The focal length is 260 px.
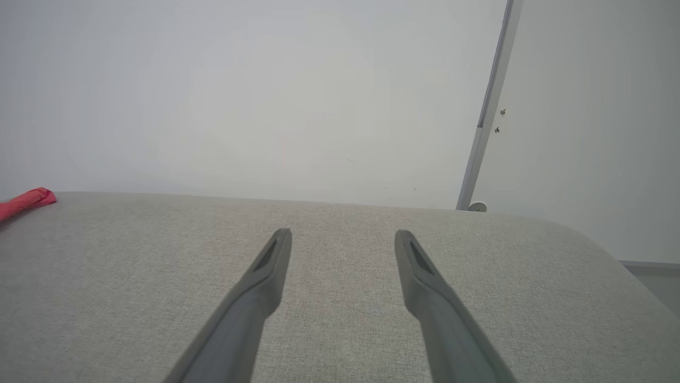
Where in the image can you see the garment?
(26, 201)

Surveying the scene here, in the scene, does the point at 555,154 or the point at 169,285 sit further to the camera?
the point at 555,154

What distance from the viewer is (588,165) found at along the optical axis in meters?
0.580

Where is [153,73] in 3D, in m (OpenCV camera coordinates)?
(-0.368, -0.237, 0.515)

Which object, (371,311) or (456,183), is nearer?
(371,311)

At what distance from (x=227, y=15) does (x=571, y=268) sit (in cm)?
63.9

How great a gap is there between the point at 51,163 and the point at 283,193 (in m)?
0.582

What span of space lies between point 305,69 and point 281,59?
4.6 centimetres

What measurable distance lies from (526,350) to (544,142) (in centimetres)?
52.5

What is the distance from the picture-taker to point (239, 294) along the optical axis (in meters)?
0.077

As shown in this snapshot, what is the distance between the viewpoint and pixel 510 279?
0.928ft

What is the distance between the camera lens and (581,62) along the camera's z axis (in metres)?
0.490

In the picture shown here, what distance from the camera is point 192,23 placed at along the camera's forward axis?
0.466 metres

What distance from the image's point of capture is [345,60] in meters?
0.483

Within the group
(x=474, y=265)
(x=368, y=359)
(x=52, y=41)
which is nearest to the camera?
(x=368, y=359)

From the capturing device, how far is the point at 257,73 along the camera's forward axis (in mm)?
504

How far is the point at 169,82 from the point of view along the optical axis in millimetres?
523

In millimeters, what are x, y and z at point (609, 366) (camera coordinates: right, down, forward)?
(218, 139, 197)
